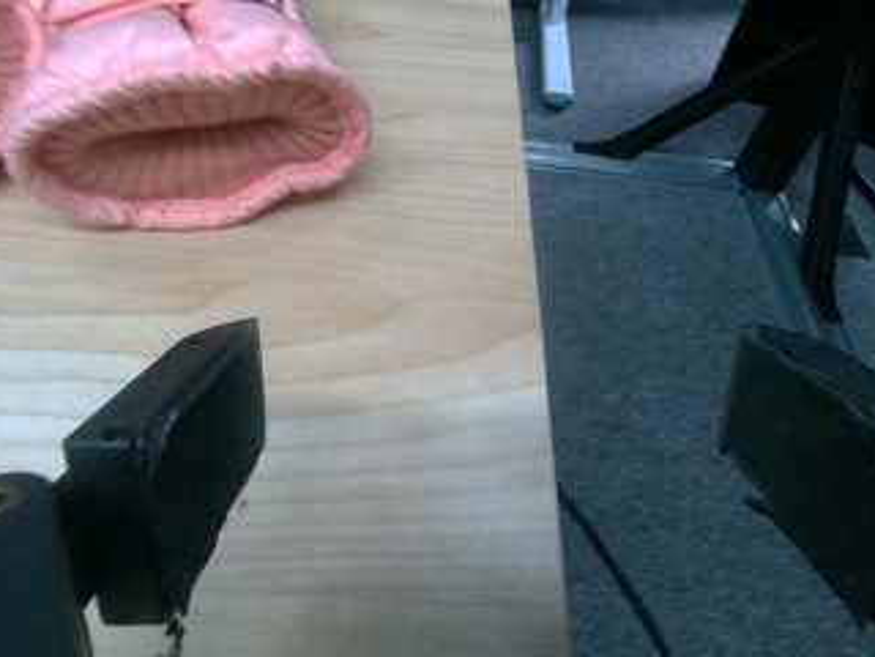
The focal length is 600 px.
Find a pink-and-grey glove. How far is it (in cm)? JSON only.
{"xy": [190, 116], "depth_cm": 16.3}
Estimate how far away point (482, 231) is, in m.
0.198
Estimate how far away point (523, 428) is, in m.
0.154
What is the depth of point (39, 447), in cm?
14.0
